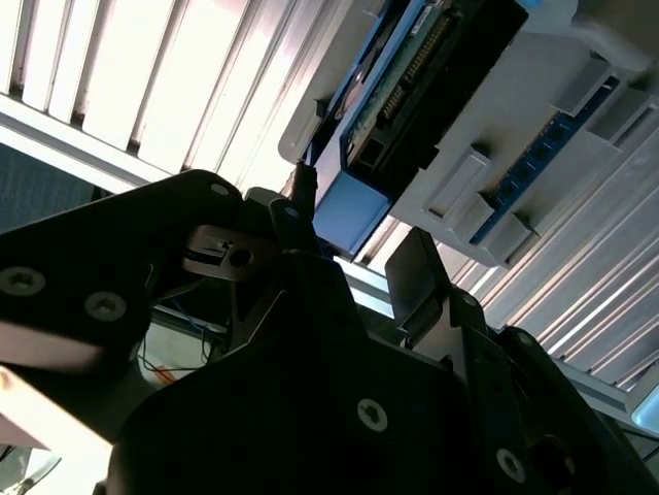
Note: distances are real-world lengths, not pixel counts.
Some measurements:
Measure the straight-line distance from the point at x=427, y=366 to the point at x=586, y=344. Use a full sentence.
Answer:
A straight line from the point at x=427, y=366 to the point at x=586, y=344 would be 39.8 centimetres long.
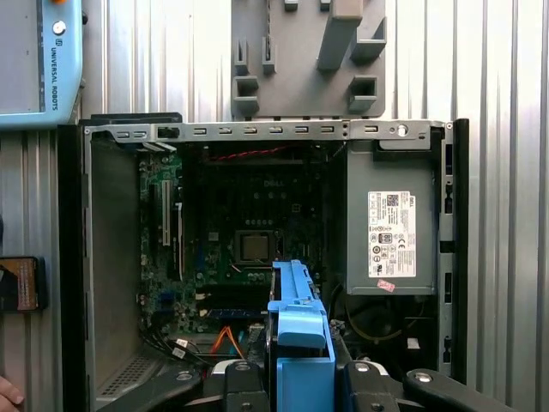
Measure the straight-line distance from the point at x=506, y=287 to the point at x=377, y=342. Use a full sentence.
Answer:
A straight line from the point at x=506, y=287 to the point at x=377, y=342 would be 20.5 centimetres long.
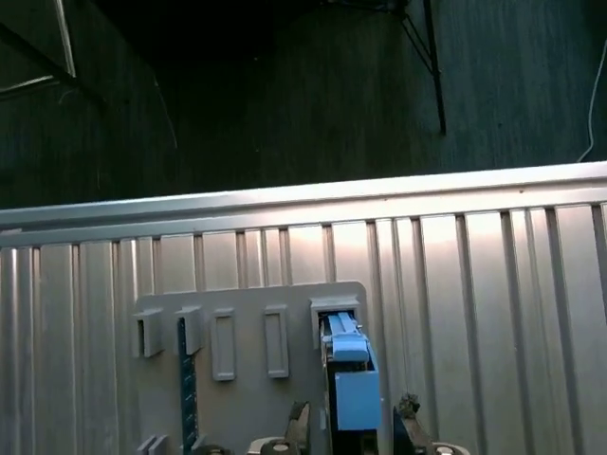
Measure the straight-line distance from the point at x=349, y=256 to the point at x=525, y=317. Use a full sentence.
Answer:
A straight line from the point at x=349, y=256 to the point at x=525, y=317 would be 16.3 centimetres long.
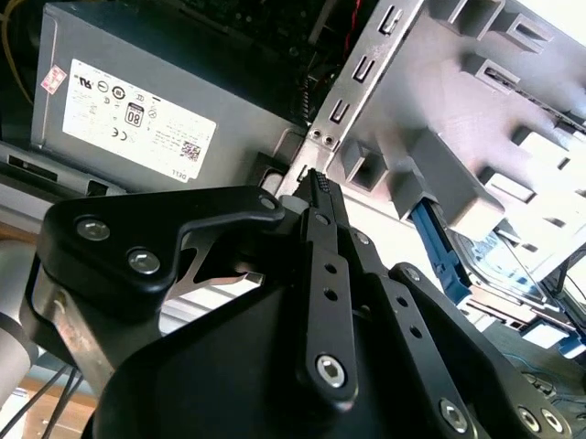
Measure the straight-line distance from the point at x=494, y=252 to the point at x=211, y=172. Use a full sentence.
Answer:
A straight line from the point at x=494, y=252 to the point at x=211, y=172 would be 25.2 centimetres long.
